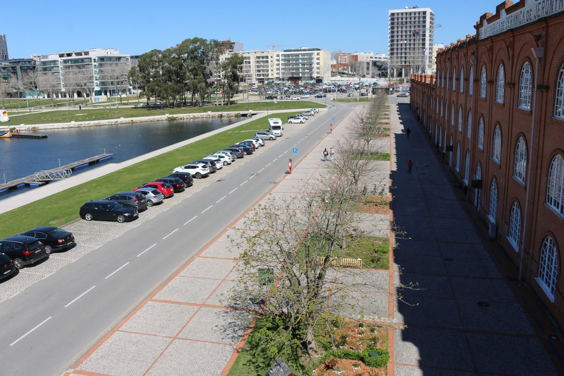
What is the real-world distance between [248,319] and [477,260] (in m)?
11.8

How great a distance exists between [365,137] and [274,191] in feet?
38.1

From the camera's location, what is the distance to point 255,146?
60.4 metres

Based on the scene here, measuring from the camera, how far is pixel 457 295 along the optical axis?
1934 centimetres

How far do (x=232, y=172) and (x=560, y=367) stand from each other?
35301 mm

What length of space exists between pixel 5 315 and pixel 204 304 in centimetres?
787

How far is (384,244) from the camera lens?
2486 cm

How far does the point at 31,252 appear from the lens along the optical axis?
23578 millimetres

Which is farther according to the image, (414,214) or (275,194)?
(275,194)

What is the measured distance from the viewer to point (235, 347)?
16250 millimetres

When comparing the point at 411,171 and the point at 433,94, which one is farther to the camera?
the point at 433,94

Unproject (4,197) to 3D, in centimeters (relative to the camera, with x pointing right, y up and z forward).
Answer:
(-2660, -90, 4603)

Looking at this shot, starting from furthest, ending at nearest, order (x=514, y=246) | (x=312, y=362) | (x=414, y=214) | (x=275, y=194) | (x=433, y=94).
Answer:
1. (x=433, y=94)
2. (x=275, y=194)
3. (x=414, y=214)
4. (x=514, y=246)
5. (x=312, y=362)

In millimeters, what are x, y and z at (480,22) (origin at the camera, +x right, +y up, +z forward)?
(12938, 10796, 31359)

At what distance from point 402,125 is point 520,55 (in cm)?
5294

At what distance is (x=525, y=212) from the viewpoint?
813 inches

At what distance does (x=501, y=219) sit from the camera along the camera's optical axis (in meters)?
24.6

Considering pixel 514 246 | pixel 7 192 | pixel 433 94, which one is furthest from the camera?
pixel 433 94

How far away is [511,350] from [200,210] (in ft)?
73.7

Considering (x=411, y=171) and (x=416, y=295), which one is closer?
(x=416, y=295)

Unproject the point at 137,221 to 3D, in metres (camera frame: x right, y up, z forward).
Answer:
(-9.40, -2.15, 31.19)

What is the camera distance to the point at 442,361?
1495 cm

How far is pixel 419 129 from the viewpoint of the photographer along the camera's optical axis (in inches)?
2771
